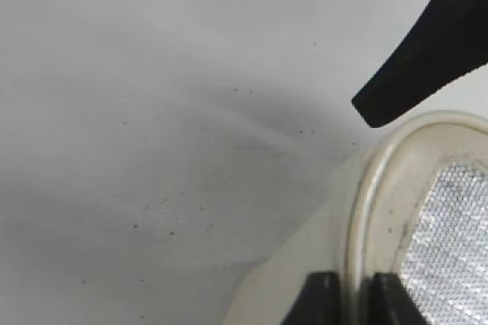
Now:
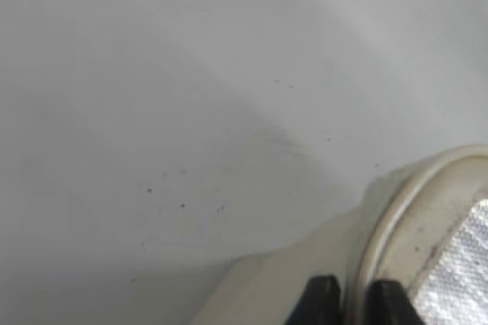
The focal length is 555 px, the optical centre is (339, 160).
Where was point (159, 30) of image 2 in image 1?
[107, 87]
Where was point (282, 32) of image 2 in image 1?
[228, 56]
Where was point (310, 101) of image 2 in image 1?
[273, 114]
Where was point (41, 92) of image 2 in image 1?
[9, 178]
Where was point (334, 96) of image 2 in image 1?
[295, 103]
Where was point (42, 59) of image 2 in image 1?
[2, 147]
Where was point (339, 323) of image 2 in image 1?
on the gripper
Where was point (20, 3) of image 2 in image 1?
out of view
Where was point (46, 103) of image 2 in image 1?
[17, 187]
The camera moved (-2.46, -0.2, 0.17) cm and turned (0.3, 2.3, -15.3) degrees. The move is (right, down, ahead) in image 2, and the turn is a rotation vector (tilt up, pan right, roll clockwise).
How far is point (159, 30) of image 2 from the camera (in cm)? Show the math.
Same point in image 1: (107, 87)
Lens distortion: small
Corrected for the turn = (107, 87) rotated by (-0.3, -2.3, 15.3) degrees = (109, 26)
Shift in x = 109 - 159 = -50 px
Pixels from centre = 109 - 339 = -230 px
Depth = (focal length · move right - pixels from centre · move ahead) / shift = (555 · (-2.46) - (-230) · 0.17) / (-50) = (-1365.3 - (-39.1)) / (-50) = -1326.2 / (-50) = 26.5 cm
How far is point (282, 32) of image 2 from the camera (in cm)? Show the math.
Same point in image 1: (228, 56)
Lens distortion: small
Corrected for the turn = (228, 56) rotated by (-0.3, -2.3, 15.3) degrees = (236, 29)
Shift in x = 236 - 282 = -46 px
Pixels from centre = 236 - 339 = -103 px
Depth = (focal length · move right - pixels from centre · move ahead) / shift = (555 · (-2.46) - (-103) · 0.17) / (-46) = (-1365.3 - (-17.51)) / (-46) = -1347.79 / (-46) = 29.3 cm
